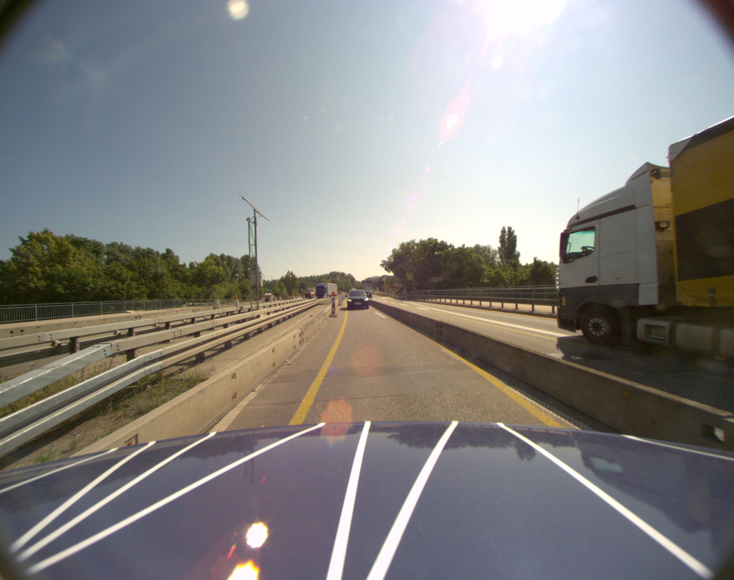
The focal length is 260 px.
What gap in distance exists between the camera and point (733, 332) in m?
4.08

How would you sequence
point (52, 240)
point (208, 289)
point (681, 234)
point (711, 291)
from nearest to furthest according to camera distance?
point (711, 291) → point (681, 234) → point (52, 240) → point (208, 289)

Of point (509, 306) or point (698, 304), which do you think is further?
point (509, 306)

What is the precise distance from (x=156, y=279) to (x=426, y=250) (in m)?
39.0

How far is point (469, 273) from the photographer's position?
114ft

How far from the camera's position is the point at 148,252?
250ft

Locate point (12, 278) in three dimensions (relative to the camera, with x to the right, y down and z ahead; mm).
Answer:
(-39890, -1563, 28874)

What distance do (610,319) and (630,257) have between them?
1.36m

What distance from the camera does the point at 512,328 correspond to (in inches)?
359

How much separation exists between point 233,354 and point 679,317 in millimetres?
9957

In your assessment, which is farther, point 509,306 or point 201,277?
point 201,277

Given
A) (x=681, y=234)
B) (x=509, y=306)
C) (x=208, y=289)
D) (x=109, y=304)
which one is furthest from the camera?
(x=208, y=289)

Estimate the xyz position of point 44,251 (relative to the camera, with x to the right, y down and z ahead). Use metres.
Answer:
(-37.56, -4.82, 29.93)

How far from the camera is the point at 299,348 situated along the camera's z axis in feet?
23.2

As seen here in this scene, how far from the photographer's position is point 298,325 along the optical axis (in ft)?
41.5

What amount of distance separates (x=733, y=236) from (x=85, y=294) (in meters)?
42.4

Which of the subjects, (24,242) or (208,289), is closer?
(24,242)

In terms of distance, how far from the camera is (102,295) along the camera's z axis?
26979mm

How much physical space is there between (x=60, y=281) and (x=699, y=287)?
44050mm

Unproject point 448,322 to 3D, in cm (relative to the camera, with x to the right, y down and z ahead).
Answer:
(361, 131, 1160)

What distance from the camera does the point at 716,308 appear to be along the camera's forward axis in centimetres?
407

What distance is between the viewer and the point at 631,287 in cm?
527

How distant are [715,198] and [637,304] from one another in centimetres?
209
